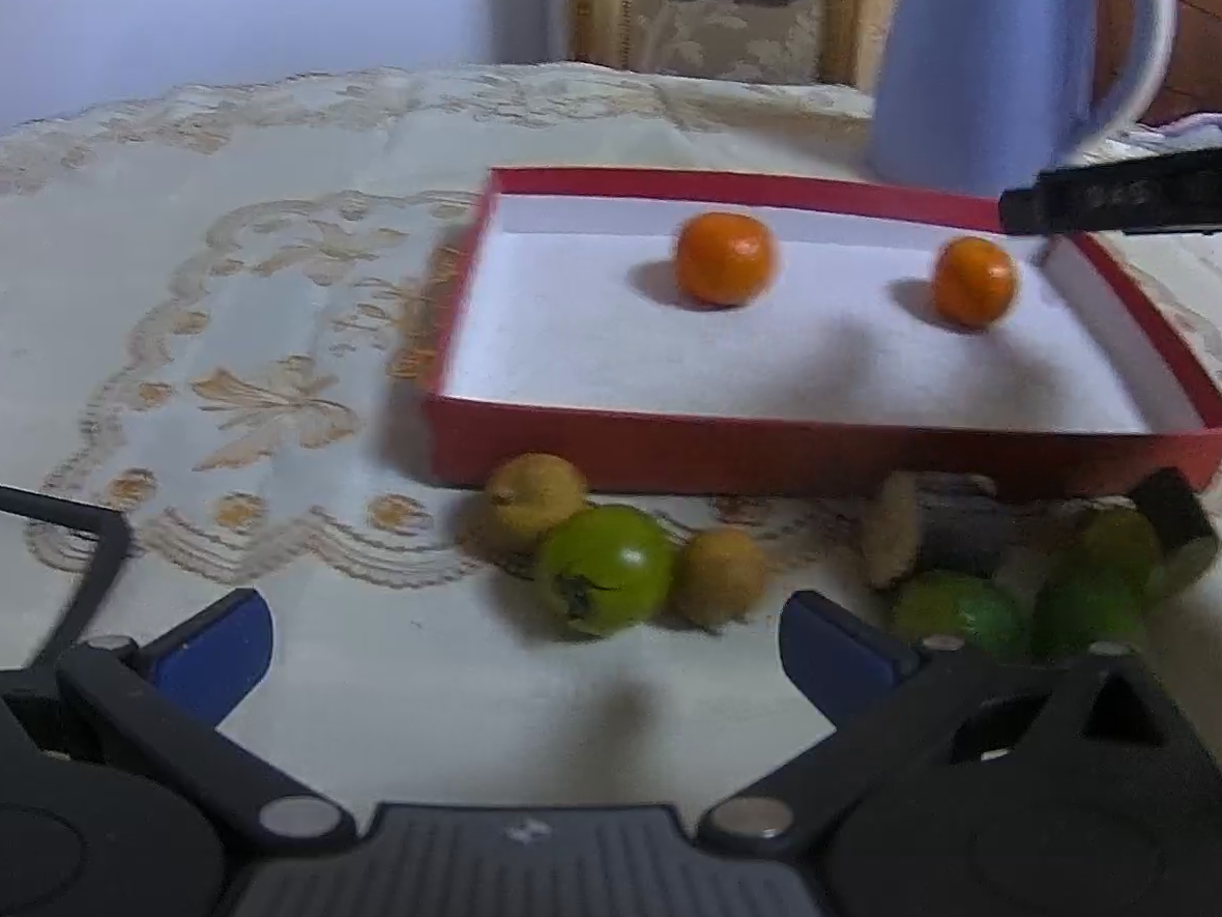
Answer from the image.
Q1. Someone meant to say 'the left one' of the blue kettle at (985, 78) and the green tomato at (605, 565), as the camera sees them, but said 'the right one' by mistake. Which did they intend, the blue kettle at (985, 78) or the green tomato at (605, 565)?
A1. the green tomato

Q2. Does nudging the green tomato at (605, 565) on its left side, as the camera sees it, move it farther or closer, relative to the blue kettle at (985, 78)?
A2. closer

